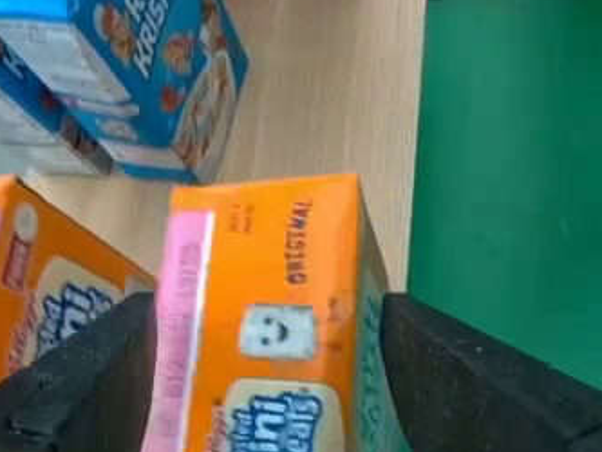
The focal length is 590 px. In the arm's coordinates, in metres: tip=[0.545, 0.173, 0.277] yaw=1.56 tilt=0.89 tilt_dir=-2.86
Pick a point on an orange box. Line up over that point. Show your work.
Orange box: at (255, 373)
Going straight down, the gripper lands at: (271, 317)
Offset right in the image: about -0.003 m
Offset up in the image: about -0.010 m
Image right, in the arm's axes = (cos(yaw), sin(yaw)) = (cos(1.56), sin(1.56)) = (0.011, 1.000)
Image up, in the arm's axes = (-sin(yaw), cos(yaw)) = (-1.000, 0.011)
Move = offset right * image right + offset up * image up = -0.003 * (0.011, 1.000) + (-0.010) * (-1.000, 0.011) = (0.010, -0.003) m
Target = tip + move = (0.545, 0.173) + (0.010, -0.003) = (0.555, 0.170) m
Length of the move = sqrt(0.010^2 + (-0.003)^2) = 0.010 m
Lined up before the move (within 0.02 m)? 0.010 < 0.02, so yes
